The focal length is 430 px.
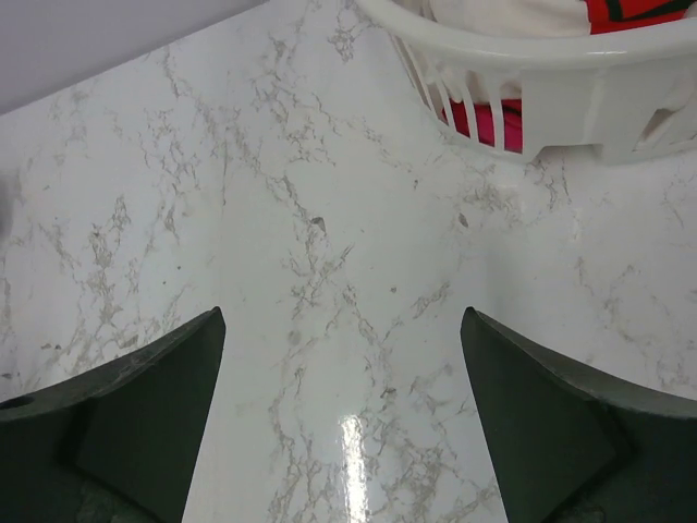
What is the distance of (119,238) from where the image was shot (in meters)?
0.494

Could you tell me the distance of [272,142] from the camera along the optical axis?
0.451m

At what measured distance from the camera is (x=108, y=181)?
0.532 meters

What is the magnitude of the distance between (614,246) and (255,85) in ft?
1.307

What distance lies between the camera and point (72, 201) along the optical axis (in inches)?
21.54

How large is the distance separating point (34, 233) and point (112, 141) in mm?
160

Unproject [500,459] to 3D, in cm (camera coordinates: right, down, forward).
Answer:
(4.2, 5.4, 11.5)

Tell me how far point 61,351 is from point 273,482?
0.303 m

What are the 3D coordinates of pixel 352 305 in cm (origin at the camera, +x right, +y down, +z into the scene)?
(0.5, 3.7, 36.3)

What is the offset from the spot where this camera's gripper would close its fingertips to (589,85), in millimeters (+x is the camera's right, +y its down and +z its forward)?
(137, -119, 84)

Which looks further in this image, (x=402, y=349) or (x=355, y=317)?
(x=355, y=317)

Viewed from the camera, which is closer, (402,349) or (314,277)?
(402,349)

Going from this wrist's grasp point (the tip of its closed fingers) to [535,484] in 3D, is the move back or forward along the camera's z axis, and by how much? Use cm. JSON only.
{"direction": "back", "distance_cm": 5.5}

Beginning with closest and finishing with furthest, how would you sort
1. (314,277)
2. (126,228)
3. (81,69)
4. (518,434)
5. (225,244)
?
(518,434) → (314,277) → (225,244) → (126,228) → (81,69)

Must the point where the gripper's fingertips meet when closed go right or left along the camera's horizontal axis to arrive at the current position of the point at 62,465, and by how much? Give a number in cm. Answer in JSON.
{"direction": "left", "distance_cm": 4.3}

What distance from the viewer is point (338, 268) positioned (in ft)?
1.241

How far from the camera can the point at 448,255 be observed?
1.133ft

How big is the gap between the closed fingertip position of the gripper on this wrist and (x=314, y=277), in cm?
23.7

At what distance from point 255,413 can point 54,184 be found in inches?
17.54

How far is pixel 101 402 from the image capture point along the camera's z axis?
0.252ft

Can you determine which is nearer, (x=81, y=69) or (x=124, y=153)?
(x=124, y=153)

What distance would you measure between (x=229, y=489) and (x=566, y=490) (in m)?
0.341

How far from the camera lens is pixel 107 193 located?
52.5cm

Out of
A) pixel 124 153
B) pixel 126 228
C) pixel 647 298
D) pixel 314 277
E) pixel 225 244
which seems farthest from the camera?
pixel 124 153

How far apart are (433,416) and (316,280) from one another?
151mm

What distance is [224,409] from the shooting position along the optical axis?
377mm

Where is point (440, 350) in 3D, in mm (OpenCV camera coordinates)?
(72, 67, 325)
